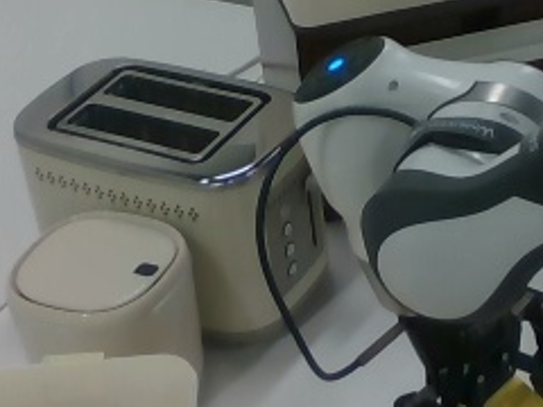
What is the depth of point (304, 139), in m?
0.86
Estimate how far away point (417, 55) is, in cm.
84.6
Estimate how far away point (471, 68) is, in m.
0.84
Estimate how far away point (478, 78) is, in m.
0.83
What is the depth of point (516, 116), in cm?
79.9
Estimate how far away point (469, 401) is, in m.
0.96
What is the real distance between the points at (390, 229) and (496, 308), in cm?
7.5
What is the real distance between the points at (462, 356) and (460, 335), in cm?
1.7
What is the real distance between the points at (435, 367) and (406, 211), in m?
0.23
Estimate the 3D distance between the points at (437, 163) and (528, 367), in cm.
27.8
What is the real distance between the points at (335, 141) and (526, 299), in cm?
23.4
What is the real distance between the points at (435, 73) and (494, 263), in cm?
14.3
